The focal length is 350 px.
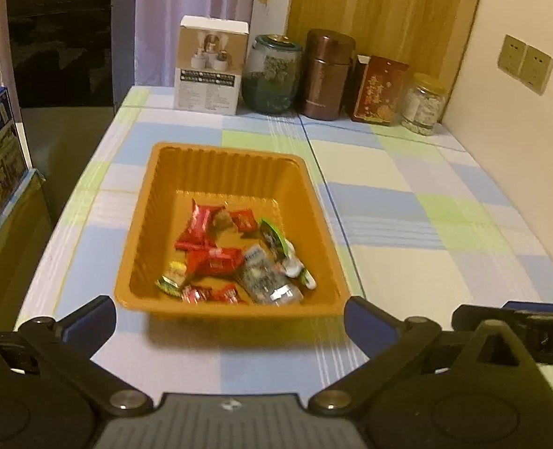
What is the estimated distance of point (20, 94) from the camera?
0.750 m

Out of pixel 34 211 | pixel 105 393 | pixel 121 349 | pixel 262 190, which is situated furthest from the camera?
pixel 34 211

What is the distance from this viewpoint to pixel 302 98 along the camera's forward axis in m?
0.761

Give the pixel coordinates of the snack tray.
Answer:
(165,180)

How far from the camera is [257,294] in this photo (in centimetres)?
36.0

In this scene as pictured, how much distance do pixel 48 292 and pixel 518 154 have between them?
901 mm

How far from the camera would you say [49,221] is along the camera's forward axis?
1.017 meters

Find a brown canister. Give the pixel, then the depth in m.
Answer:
[328, 74], 0.707 m

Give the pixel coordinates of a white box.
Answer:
(211, 64)

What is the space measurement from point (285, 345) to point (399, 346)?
0.279m

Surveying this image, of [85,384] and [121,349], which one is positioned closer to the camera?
[85,384]

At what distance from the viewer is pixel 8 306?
72.4cm

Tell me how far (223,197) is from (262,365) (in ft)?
0.849

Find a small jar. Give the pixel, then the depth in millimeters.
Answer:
[424,103], 780 millimeters

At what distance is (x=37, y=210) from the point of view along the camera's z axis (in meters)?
0.917

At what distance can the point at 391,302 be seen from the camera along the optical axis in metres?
0.417

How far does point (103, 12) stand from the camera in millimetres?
663

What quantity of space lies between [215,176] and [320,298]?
9.31 inches

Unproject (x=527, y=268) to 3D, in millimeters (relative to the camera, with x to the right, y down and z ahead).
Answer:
(464, 81, 518)

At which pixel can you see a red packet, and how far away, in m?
[380,89], 0.748 m

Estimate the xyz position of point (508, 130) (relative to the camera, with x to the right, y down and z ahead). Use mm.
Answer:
(557, -212, 679)

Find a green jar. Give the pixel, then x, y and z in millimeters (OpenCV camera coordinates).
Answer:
[271, 74], at (-5, -309, 683)

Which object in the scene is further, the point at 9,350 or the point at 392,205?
the point at 392,205
